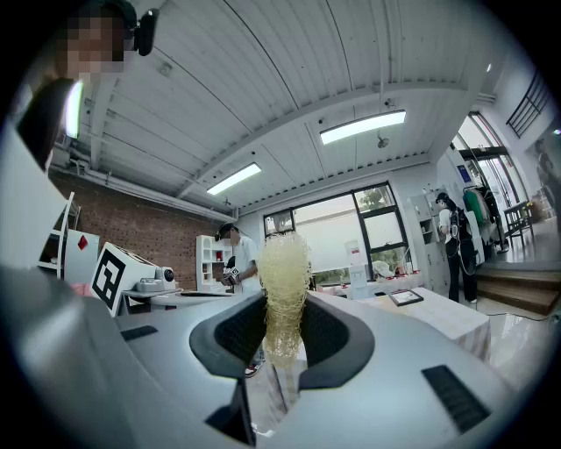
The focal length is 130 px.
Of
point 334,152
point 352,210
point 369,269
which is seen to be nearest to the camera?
point 334,152

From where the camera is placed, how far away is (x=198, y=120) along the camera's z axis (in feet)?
4.392

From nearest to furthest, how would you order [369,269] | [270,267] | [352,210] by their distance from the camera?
[270,267] < [369,269] < [352,210]

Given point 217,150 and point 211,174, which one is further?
point 211,174

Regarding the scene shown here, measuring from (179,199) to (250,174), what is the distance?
1972mm

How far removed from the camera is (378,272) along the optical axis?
2402 millimetres

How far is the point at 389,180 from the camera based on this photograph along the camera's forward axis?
8.520 ft

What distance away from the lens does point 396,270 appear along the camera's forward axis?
7.390 ft

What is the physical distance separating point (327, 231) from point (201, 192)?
3.306 meters

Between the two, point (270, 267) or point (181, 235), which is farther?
point (181, 235)

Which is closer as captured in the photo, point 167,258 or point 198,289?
point 167,258

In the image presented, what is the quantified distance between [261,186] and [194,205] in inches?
69.67

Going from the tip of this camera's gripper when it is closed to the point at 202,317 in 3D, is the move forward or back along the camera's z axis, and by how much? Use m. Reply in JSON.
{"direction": "back", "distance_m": 0.052}

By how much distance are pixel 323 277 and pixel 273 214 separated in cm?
229.6

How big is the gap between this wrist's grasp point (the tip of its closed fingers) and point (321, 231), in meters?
3.396

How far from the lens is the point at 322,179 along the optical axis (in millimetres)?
3162

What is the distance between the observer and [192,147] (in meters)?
1.732

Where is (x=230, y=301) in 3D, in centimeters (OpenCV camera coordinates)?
(-3.4, 4.9, 7.6)

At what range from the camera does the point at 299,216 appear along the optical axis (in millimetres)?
3713

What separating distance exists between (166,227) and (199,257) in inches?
41.17

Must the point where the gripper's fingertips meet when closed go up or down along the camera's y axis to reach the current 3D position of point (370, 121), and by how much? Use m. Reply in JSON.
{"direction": "up", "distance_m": 1.376}

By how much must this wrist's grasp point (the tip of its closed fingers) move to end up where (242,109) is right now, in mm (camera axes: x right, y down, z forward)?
(-519, -1571, 1244)

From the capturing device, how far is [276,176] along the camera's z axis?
2.870 metres

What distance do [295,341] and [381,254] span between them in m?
3.388

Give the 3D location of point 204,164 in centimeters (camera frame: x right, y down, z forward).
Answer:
(-146.9, -115.1, 214.4)

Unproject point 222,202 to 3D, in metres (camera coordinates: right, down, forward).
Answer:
(-1.731, -0.669, 3.548)

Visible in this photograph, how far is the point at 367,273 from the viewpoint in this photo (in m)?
2.604
